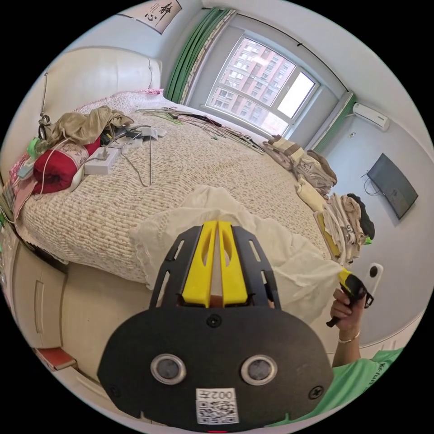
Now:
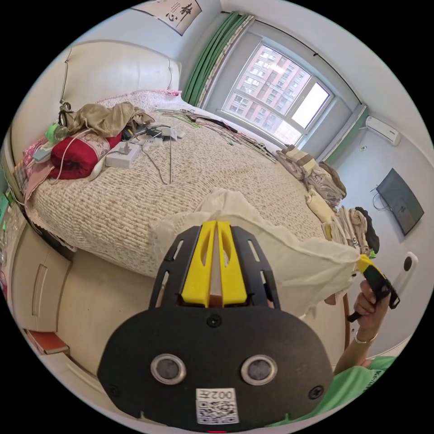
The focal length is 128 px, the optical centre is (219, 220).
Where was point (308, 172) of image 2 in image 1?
[297, 162]
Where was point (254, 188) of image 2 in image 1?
[241, 181]
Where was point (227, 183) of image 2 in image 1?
[211, 179]
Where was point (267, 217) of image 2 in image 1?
[255, 211]
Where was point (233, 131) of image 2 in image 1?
[218, 125]
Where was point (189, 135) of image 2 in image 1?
[171, 133]
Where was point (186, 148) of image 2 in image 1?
[167, 146]
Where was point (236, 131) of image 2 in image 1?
[220, 125]
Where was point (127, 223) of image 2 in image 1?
[108, 231]
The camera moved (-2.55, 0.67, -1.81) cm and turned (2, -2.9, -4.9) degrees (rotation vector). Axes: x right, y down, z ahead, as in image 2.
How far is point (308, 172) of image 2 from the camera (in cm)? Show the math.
Match in image 1: (297, 162)
Lens distortion: too large to triangulate
Depth by eye ≈ 95.0 cm
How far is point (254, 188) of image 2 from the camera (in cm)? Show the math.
Match in image 1: (241, 181)
Lens distortion: small
With the camera's turn undone = (241, 181) rotated by (-2, 2.9, 4.9) degrees = (251, 188)
Shift in x = 251 - 254 = -3 px, too small to triangulate
Depth by eye ≈ 57.0 cm
